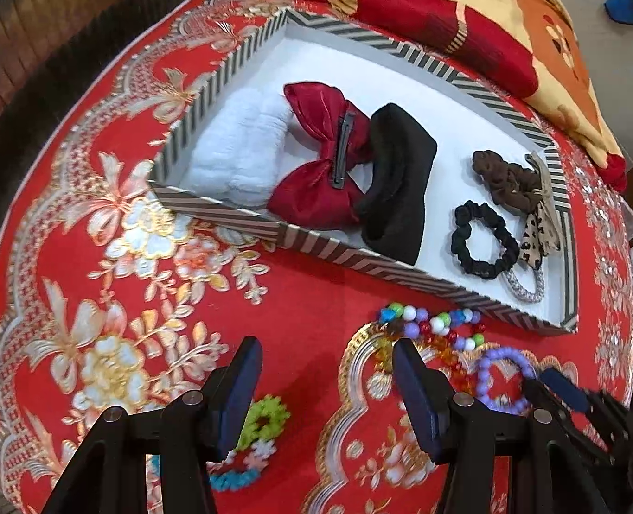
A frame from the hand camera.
Point 399,43 — depth, in centimeters? Roughly is fine. Just the number.
21
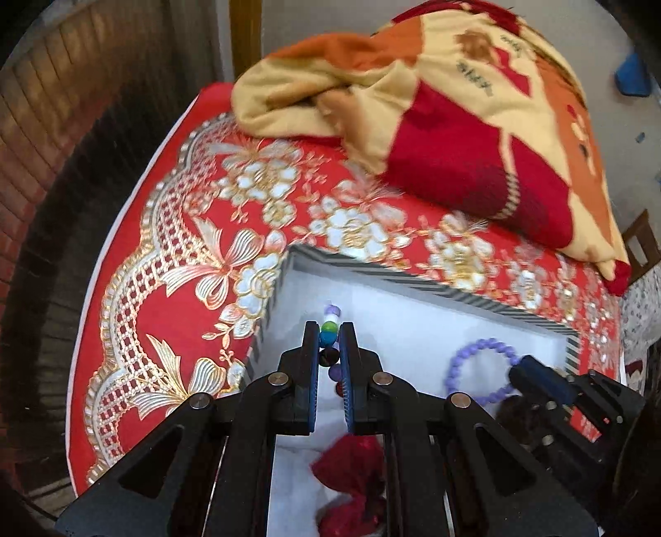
Point 403,205 — depth, in centimeters? Roughly is fine. Just the number.
23
